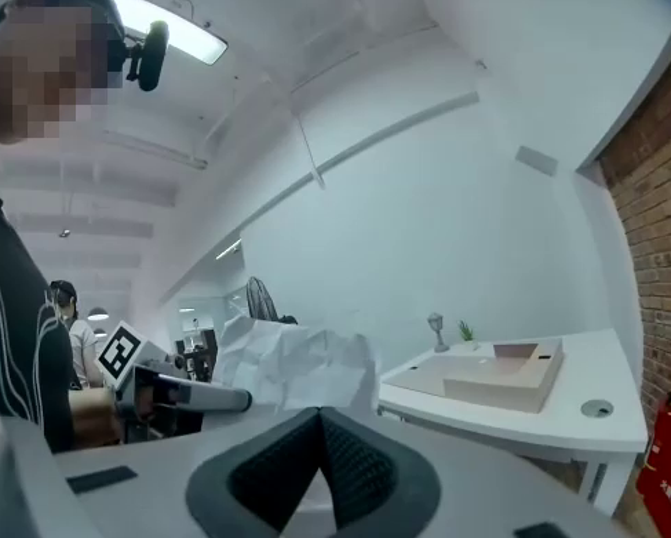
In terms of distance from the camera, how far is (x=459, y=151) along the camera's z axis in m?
1.067

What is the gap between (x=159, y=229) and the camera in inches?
129.73

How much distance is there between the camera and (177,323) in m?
3.537

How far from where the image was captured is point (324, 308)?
1.439m

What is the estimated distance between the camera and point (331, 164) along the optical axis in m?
1.479

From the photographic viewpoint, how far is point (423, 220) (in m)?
1.154

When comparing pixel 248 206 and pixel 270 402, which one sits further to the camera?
pixel 248 206

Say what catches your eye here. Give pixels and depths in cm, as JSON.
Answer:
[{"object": "paper", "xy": [296, 360], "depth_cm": 20.2}]

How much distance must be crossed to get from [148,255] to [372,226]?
491.0cm

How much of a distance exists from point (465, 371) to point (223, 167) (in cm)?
277.7

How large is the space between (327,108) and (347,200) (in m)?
0.839

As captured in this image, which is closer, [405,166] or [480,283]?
[480,283]

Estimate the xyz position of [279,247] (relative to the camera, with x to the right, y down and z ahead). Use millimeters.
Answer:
(-465, -182, 1694)

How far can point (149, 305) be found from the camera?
349.6 cm

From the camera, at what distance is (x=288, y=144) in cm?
166.0

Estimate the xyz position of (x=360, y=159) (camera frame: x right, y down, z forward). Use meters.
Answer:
(0.173, -0.756, 1.377)

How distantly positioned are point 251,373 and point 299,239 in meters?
1.438

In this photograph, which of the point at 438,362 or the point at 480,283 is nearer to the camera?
the point at 438,362
